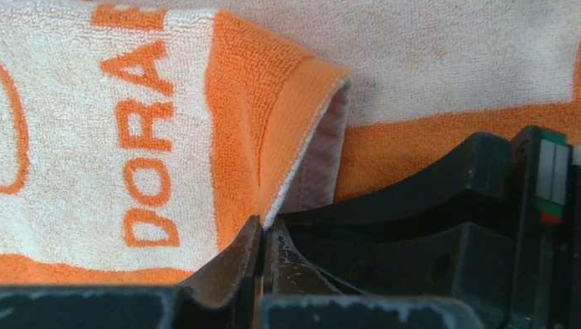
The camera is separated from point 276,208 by 0.127 m.
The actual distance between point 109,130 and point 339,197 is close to 0.114 m.
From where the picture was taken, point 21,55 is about 0.147 m away.
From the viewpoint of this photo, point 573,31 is 0.148 m away.
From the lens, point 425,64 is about 0.158 m away.
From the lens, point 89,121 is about 0.164 m away.
